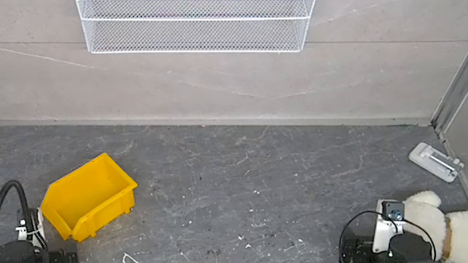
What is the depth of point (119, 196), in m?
1.000
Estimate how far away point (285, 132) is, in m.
1.218
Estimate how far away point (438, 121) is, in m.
1.254
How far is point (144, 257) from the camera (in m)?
0.994
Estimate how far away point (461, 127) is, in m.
1.223
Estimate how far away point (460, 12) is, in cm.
104.2
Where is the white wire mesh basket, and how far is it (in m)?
(150, 12), 1.029 m
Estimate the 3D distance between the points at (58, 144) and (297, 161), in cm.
58.4
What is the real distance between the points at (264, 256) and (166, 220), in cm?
22.3
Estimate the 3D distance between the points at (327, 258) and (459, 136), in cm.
55.0
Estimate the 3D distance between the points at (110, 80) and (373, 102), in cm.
66.5
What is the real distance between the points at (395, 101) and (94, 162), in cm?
76.6
